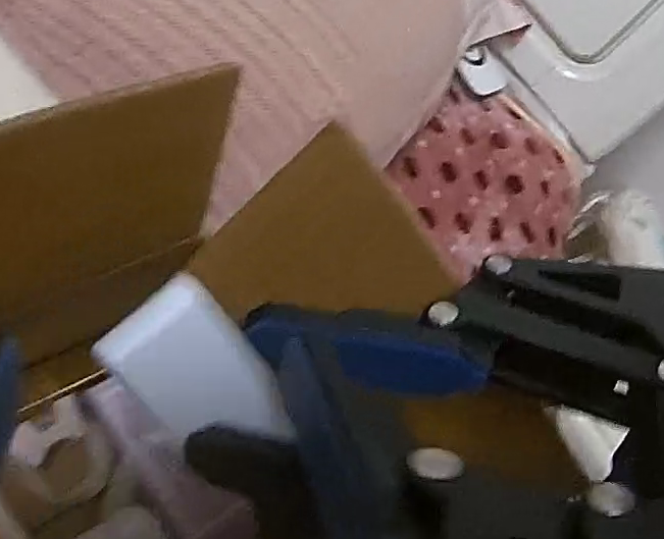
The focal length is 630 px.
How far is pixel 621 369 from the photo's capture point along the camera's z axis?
0.469ft

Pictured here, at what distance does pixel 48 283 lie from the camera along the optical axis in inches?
6.86

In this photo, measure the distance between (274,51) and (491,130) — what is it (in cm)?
29.7

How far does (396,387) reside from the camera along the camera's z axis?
0.488 feet

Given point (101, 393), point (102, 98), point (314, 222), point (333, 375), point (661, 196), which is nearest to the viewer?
point (333, 375)

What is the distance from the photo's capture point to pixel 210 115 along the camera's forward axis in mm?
179

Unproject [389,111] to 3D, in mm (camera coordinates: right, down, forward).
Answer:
(37, -95, 376)

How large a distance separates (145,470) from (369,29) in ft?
0.915

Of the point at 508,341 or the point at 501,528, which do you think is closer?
the point at 501,528

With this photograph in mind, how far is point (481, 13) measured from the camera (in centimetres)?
53.4

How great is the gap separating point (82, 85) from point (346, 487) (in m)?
0.295

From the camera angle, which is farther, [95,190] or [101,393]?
[101,393]

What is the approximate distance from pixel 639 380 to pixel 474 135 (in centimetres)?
43.1

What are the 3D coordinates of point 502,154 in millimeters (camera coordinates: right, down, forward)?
(158, -98, 550)

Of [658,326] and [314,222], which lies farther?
[314,222]

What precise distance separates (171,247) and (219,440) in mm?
108

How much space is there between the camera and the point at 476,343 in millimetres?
151

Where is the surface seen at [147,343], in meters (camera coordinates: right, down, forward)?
(-0.039, 0.016, 0.129)

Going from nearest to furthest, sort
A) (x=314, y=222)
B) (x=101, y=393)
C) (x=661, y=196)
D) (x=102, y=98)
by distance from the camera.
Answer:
1. (x=102, y=98)
2. (x=314, y=222)
3. (x=101, y=393)
4. (x=661, y=196)

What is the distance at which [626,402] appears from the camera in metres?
0.146

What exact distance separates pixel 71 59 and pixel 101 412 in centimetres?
19.6

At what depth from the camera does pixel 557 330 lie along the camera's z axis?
15.2 cm

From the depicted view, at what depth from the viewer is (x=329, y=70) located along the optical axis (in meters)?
0.335
